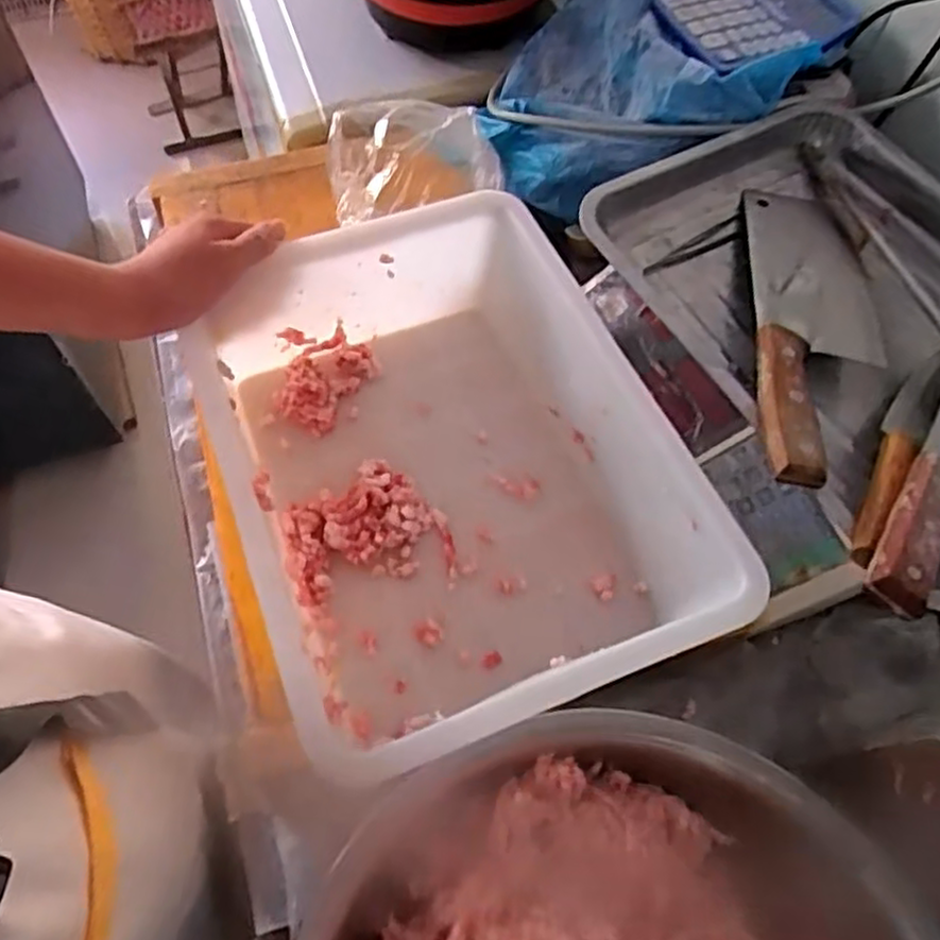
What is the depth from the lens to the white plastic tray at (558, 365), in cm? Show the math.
Opposite edges: (350, 229), (555, 709)
Real span parallel to the image plane ≈ 38.0 cm
Span in pixels = √((555 - 350)² + (709 - 229)²) = 522 px
Focal length ≈ 750 px
Distance = focal length · real span / span in pixels = 750 · 38.0 / 522 = 54.6 cm
